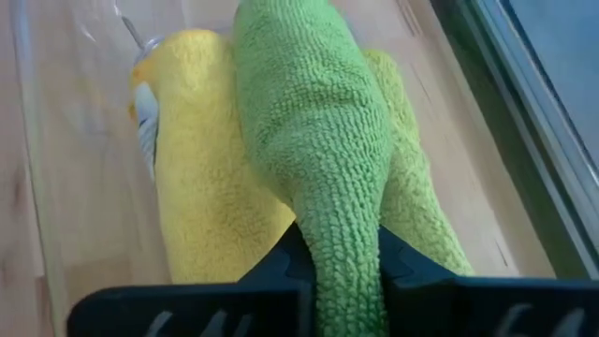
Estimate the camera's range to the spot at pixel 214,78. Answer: 13.3 cm
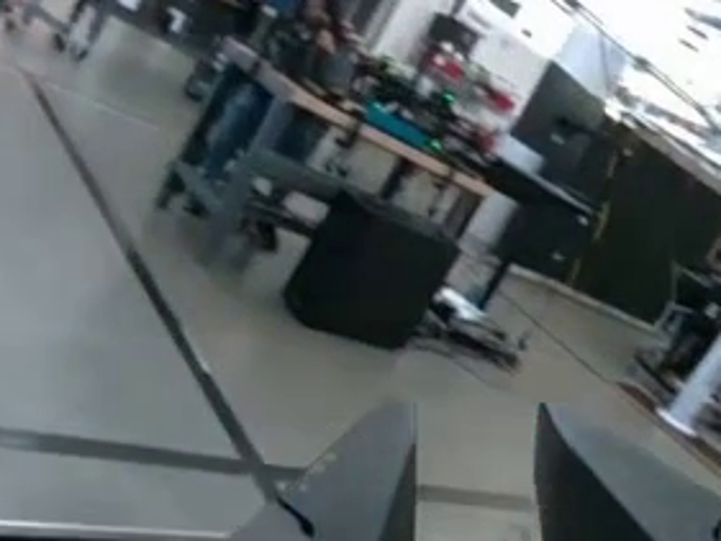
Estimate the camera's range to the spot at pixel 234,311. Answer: 303.9 cm
